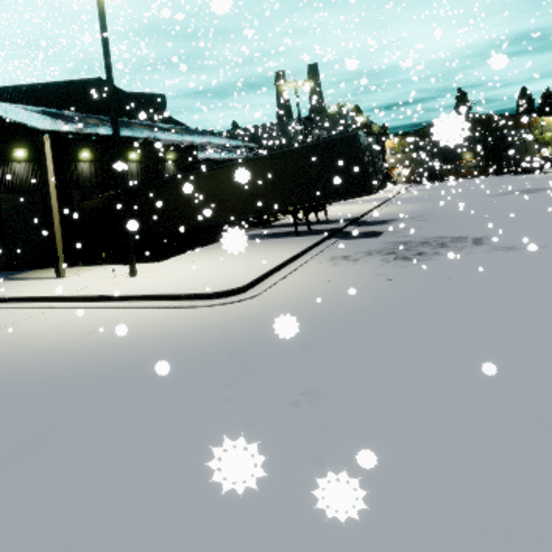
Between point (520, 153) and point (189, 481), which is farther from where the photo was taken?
point (520, 153)

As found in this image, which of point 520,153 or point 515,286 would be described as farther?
point 520,153

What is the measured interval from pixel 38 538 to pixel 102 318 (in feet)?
26.1

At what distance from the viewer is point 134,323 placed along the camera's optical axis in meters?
11.3

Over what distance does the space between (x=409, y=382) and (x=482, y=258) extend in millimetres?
9200

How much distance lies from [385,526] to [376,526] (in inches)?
2.8

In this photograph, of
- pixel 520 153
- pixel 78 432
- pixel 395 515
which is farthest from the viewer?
pixel 520 153

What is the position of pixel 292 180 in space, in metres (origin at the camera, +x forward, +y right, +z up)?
(22.33, 0.64, 4.35)

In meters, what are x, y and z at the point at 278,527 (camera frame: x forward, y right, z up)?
(4.47, -0.03, -1.98)

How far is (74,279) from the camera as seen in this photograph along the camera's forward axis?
658 inches

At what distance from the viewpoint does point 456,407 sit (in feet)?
20.9

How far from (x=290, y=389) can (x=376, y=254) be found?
11.0 m

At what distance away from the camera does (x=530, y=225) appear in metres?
20.9

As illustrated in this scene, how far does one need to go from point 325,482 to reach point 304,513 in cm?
285

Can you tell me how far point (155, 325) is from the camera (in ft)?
36.0

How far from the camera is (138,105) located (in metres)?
32.4

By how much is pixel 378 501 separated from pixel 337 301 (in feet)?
23.2

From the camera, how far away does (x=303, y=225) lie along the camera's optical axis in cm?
2828

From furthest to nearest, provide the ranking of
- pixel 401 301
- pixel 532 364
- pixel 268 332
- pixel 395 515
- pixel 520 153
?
pixel 520 153 → pixel 401 301 → pixel 268 332 → pixel 532 364 → pixel 395 515

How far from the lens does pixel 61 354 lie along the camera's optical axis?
9407mm

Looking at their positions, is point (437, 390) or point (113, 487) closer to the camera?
point (113, 487)

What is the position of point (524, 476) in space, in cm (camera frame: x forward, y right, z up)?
(504, 206, -165)

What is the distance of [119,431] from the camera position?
6231mm
